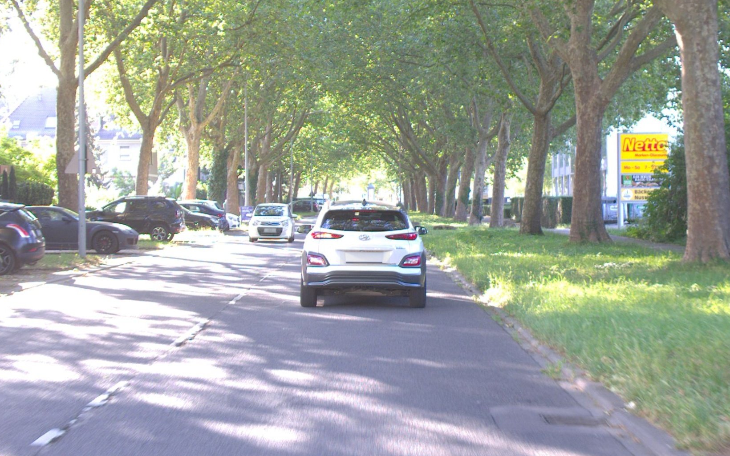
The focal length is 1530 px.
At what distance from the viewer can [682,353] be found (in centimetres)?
1385

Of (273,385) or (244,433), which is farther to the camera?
(273,385)

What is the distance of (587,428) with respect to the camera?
11.1 meters

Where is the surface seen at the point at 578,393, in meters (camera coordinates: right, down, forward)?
(1.83, 1.41, 13.06)

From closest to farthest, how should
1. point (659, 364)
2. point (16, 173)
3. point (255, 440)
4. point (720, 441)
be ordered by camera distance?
point (720, 441)
point (255, 440)
point (659, 364)
point (16, 173)

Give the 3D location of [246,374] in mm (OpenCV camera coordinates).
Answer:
(-1078, 1325, 13865)

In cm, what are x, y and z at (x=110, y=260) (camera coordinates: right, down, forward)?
(-594, 75, 3549)

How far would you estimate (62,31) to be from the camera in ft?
180

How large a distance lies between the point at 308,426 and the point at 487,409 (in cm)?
178

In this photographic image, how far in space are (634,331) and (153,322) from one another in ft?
21.8

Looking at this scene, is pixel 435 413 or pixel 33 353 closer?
pixel 435 413

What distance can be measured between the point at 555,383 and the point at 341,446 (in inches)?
166

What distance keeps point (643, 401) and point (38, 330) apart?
879cm

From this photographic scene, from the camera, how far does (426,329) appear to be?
1883cm

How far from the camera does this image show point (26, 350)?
1554 centimetres

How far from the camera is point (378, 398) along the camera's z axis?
12426 millimetres

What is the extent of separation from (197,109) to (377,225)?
59.0m

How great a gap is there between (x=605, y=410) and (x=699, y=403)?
103 centimetres

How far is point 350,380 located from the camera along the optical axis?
13.6m

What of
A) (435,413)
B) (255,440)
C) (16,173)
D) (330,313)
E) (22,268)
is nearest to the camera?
(255,440)

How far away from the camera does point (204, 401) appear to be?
12.0m

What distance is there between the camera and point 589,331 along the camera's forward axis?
1641 centimetres

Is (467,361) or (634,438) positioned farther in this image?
(467,361)
